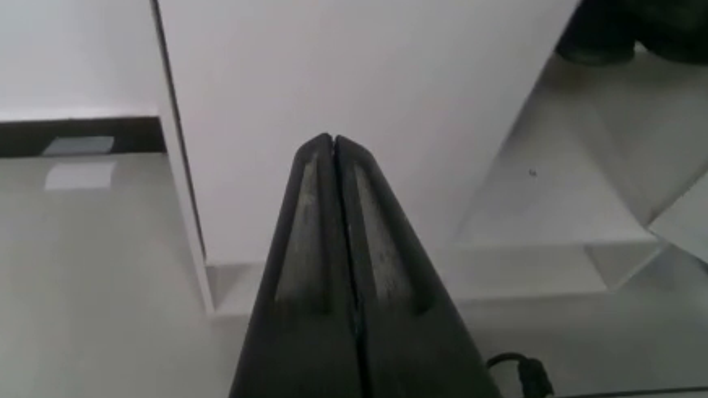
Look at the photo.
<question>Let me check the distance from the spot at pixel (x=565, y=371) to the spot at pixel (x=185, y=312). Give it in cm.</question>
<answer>roughly 43.1 centimetres</answer>
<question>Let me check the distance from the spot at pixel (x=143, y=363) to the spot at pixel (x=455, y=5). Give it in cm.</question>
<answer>roughly 46.4 centimetres</answer>
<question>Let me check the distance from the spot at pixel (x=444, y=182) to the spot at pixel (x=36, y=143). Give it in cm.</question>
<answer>roughly 53.5 centimetres</answer>
